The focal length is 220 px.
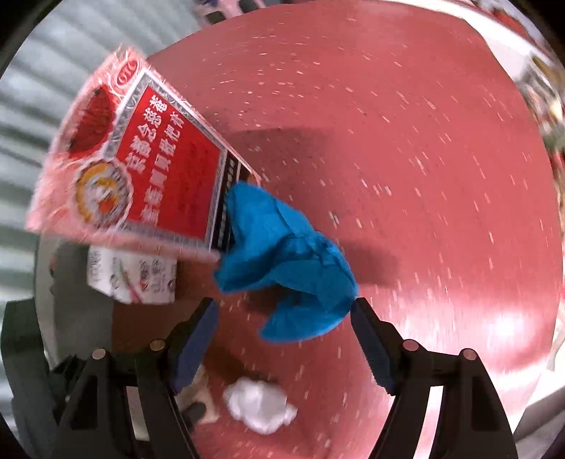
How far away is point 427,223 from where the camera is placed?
0.148 m

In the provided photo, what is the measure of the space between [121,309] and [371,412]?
318 mm

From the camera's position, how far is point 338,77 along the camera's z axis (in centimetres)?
19.7

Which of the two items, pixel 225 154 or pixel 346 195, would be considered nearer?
pixel 225 154

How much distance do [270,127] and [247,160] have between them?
4.2 cm

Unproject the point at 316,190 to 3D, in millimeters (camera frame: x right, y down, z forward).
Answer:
(28, -33, 180)

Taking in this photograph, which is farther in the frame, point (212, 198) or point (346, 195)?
point (346, 195)

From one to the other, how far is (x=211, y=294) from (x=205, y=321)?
10.2 centimetres

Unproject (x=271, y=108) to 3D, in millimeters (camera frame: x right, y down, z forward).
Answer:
(-12, -130, 212)

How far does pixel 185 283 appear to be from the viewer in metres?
0.201

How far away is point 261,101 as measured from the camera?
21.8 cm

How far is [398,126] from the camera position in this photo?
168 millimetres

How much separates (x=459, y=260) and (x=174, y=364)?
7.71 inches

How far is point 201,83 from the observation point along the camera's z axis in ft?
0.869

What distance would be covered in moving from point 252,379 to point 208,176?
17.1 centimetres

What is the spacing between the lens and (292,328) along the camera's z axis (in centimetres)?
12.9

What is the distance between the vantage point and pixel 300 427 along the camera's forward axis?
14.0 centimetres

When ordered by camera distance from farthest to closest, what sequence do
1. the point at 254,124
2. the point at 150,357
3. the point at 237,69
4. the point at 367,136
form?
1. the point at 237,69
2. the point at 254,124
3. the point at 367,136
4. the point at 150,357

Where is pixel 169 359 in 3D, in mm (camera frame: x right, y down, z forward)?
(-43, 48, 64)

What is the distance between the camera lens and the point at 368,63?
19.0cm

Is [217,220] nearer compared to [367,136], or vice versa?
[217,220]

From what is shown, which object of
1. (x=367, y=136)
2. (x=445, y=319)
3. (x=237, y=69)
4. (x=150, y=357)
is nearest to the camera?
(x=150, y=357)

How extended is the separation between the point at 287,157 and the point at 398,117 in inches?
4.53
